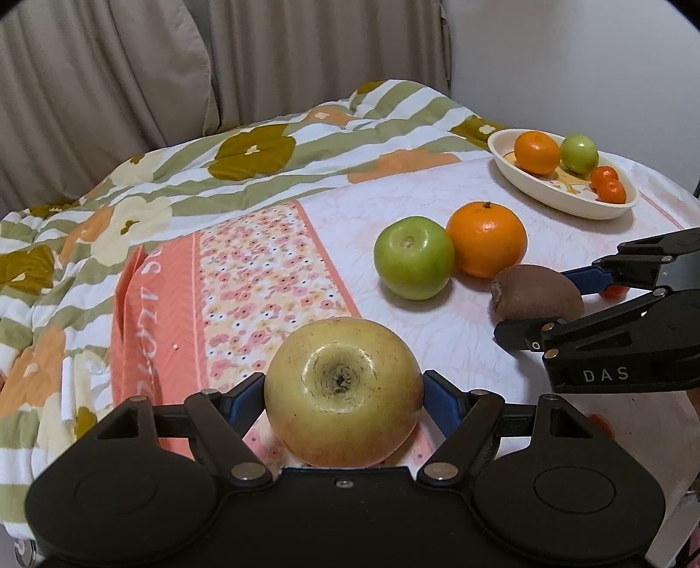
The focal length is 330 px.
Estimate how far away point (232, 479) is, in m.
0.058
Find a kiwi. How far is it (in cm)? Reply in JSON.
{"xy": [523, 290], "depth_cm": 17.3}
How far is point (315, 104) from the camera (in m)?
1.168
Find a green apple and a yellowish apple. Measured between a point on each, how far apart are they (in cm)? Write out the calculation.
Green apple: at (414, 251), depth: about 19.1 cm
Yellowish apple: at (344, 383), depth: about 11.9 cm
Offset across the image: about 7.4 cm
Depth offset = 19.1 - 11.9 = 7.2 cm
Straight-line distance = sqrt(offset across the image^2 + depth offset^2) = sqrt(7.4^2 + 7.2^2) = 10.3 cm
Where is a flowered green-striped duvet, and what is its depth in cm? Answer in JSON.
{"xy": [74, 397], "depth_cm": 38.2}
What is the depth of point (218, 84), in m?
0.907
